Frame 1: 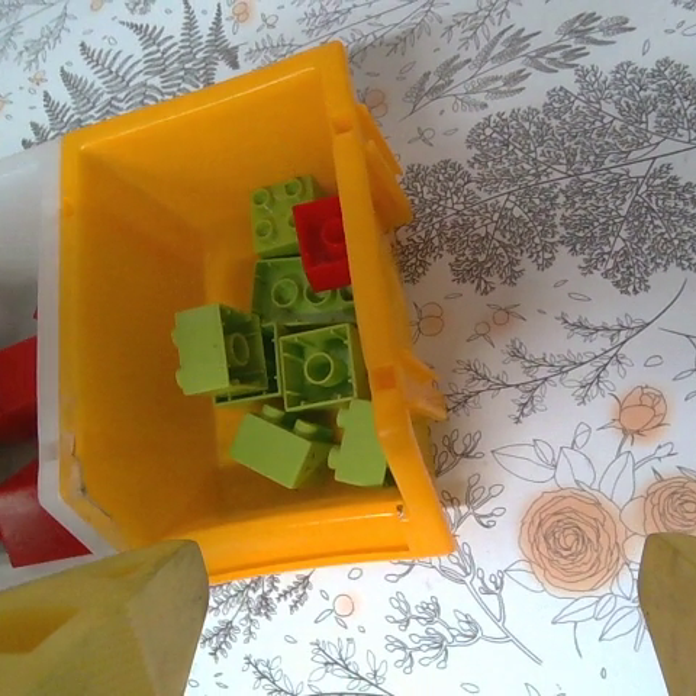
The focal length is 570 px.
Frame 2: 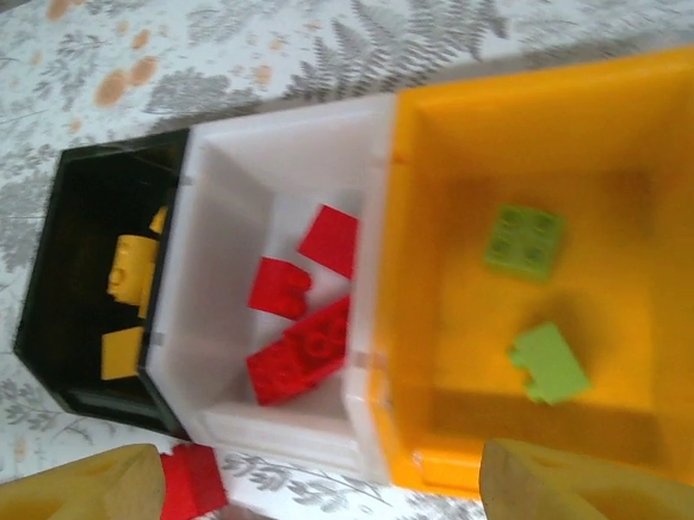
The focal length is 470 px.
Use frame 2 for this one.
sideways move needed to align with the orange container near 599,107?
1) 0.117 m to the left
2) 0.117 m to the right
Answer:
2
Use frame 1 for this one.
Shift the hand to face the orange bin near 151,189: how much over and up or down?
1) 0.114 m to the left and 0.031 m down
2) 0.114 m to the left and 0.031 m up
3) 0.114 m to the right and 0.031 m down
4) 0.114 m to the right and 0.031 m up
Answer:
2
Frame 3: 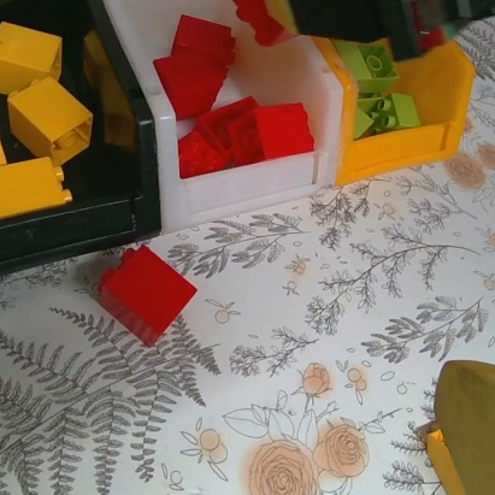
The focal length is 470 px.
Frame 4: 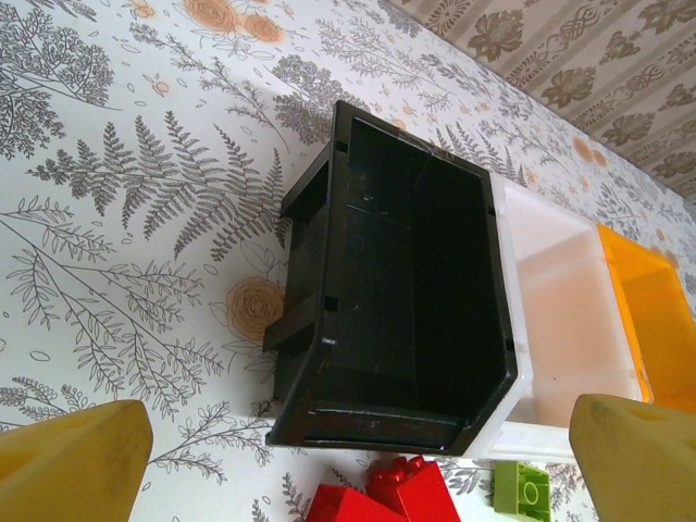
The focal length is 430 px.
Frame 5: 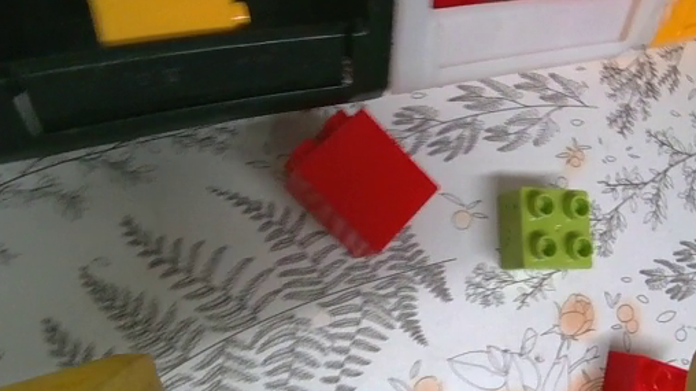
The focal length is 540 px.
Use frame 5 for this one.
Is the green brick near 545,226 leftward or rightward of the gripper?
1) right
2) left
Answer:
1
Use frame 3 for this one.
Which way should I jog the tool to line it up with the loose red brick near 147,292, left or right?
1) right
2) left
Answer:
2
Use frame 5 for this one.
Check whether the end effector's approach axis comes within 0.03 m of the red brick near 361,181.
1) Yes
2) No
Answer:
1
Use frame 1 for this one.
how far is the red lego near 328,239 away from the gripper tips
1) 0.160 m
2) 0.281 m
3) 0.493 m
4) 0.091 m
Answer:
1
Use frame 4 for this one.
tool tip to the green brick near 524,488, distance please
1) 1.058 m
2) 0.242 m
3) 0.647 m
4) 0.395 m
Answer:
2
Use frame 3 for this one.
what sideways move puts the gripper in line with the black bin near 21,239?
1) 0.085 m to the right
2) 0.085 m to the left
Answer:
2
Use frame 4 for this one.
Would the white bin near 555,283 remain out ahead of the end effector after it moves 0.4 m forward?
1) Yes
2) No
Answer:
2
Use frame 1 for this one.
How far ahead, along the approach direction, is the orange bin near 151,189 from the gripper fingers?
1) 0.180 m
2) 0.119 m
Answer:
1
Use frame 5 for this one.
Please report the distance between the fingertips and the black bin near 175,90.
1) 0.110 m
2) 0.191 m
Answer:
1
